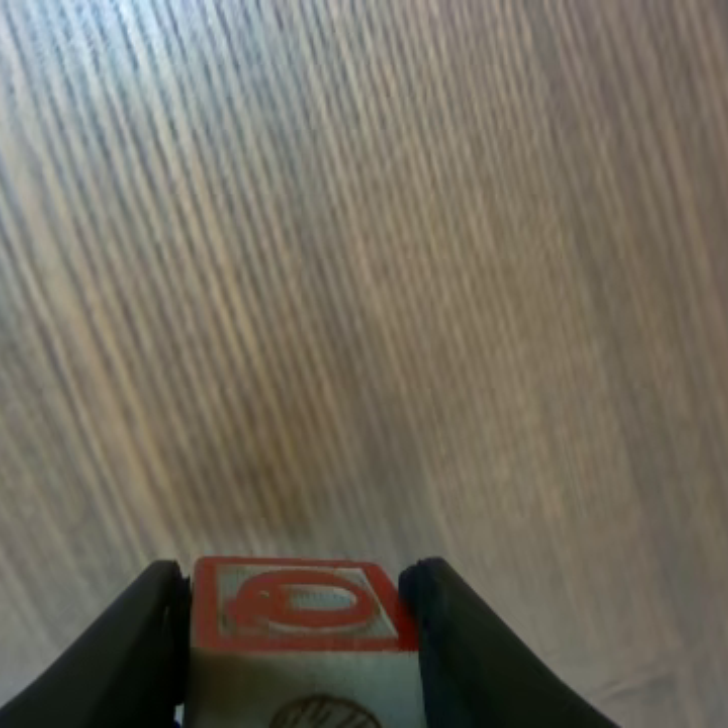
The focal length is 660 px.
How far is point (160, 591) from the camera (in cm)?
8.2
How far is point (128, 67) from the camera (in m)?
0.110
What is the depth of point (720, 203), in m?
0.130
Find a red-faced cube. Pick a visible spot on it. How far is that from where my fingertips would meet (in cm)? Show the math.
Where the fingertips would meet: at (297, 597), depth ≈ 9.5 cm
Red-faced cube: at (304, 650), depth ≈ 7.3 cm
Ahead = object depth - fingertip depth = 7.3 - 9.5 = -2.2 cm
Right of the fingertips ≈ 0.1 cm
Down from the fingertips ≈ -0.2 cm
Total distance = sqrt(ahead^2 + right^2 + down^2) = sqrt((-2.2)^2 + 0.1^2 + (-0.2)^2) = 2.2 cm
